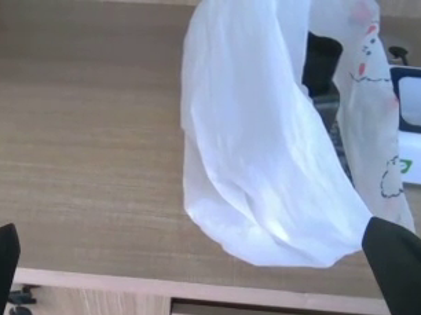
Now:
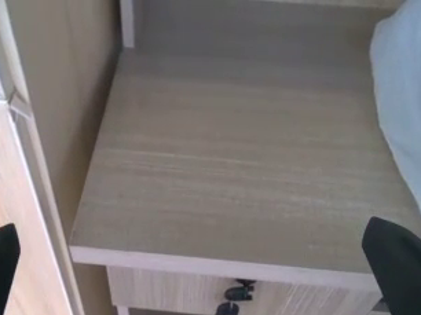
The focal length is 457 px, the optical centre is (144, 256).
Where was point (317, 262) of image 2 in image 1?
[76, 264]
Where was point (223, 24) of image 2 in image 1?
[66, 27]
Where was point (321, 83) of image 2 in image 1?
[144, 84]
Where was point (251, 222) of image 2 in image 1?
[23, 225]
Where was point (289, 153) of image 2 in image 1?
[87, 155]
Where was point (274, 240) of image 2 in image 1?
[41, 243]
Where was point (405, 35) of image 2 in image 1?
[194, 36]
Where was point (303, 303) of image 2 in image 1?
[102, 305]
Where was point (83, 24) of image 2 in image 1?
out of view
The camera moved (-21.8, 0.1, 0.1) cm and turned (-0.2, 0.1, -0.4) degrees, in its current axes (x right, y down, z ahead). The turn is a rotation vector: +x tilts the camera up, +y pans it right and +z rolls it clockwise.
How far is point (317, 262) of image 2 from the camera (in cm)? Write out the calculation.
Match in image 1: (76, 264)
Lens distortion: small
With the camera's turn undone = (76, 264) rotated by (0.2, -0.1, 0.4) degrees = (75, 262)
Disparity in x = 75 - 317 = -242 px
Pixels from centre = 75 - 144 = -69 px
Depth = (focal length * move right - pixels from centre * move ahead) / disparity = (457 * (-21.8) - (-69) * 0.1) / (-242) = (-9962.6 - (-6.9)) / (-242) = -9955.7 / (-242) = 41.1 cm
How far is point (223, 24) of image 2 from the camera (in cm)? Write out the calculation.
Match in image 1: (66, 27)
Lens distortion: small
With the camera's turn undone = (66, 27) rotated by (0.2, -0.1, 0.4) degrees = (67, 24)
Disparity in x = 67 - 223 = -156 px
Pixels from centre = 67 - 144 = -77 px
Depth = (focal length * move right - pixels from centre * move ahead) / disparity = (457 * (-21.8) - (-77) * 0.1) / (-156) = (-9962.6 - (-7.7)) / (-156) = -9954.9 / (-156) = 63.8 cm
